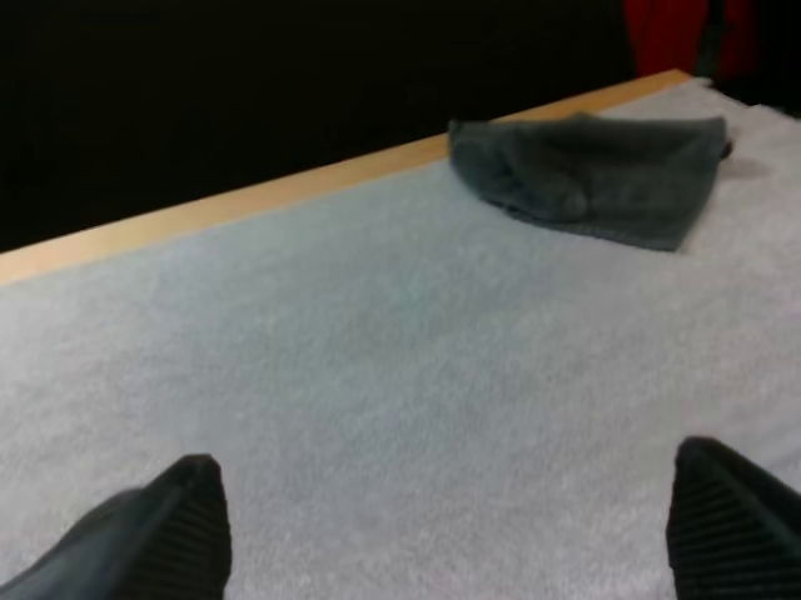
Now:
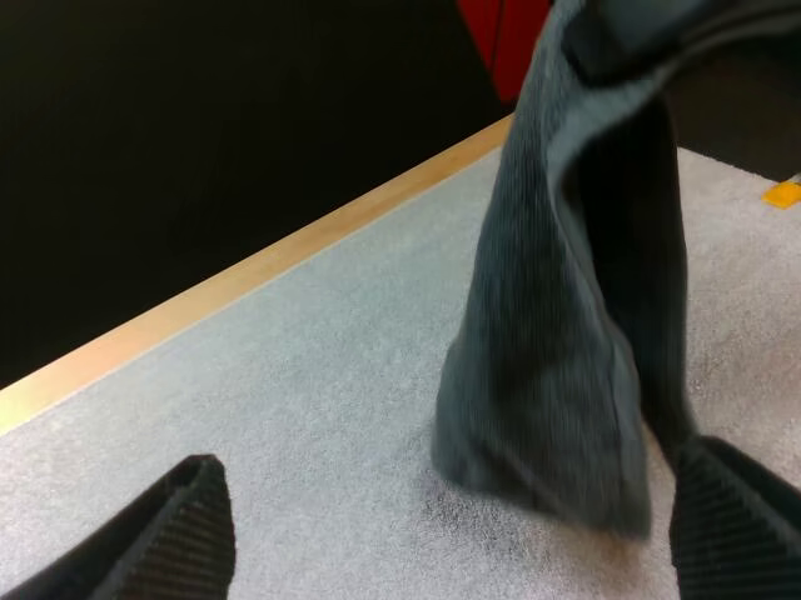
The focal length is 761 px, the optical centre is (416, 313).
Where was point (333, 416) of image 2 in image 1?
[417, 295]
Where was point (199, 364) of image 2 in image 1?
[304, 233]
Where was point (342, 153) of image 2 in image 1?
[472, 106]
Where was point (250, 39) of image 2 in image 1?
out of view
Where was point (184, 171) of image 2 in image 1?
[322, 90]
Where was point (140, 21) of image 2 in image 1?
out of view
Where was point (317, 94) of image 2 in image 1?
[461, 43]
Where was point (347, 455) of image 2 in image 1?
[423, 328]
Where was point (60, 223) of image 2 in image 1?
[203, 111]
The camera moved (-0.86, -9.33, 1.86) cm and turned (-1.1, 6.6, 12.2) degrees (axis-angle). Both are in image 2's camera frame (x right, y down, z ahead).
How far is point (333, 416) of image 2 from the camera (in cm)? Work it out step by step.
Match in image 1: (417, 295)
Lens distortion: small
Corrected for the turn = (417, 295) rotated by (1.1, -6.6, -12.2) degrees = (324, 290)
Parallax in y = 290 - 416 = -126 px
Pixels from centre = 290 - 313 = -23 px
Depth = (focal length × move down - pixels from centre × move ahead) / parallax = (761 × (-9.33) - (-23) × 1.86) / (-126) = (-7100.13 - (-42.78)) / (-126) = -7057.35 / (-126) = 56.0 cm
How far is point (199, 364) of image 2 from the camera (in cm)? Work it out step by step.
Match in image 1: (304, 233)
Lens distortion: small
Corrected for the turn = (304, 233) rotated by (1.1, -6.6, -12.2) degrees = (196, 252)
Parallax in y = 252 - 364 = -112 px
Pixels from centre = 252 - 313 = -61 px
Depth = (focal length × move down - pixels from centre × move ahead) / parallax = (761 × (-9.33) - (-61) × 1.86) / (-112) = (-7100.13 - (-113.46)) / (-112) = -6986.67 / (-112) = 62.4 cm
